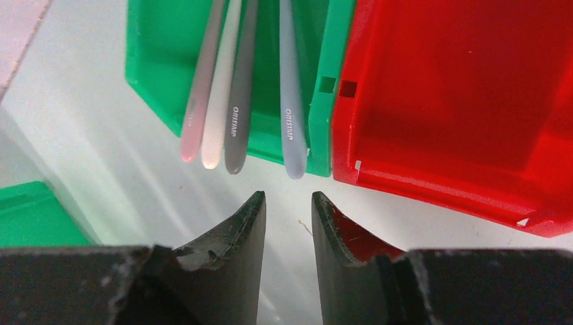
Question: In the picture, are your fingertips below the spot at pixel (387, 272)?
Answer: no

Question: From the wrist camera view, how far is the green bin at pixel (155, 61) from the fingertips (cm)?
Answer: 11.4

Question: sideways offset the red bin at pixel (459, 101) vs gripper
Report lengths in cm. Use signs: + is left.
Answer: -10.6

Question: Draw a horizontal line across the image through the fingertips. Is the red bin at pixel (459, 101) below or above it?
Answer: above

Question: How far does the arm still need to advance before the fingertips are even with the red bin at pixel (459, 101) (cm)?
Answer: 6.1

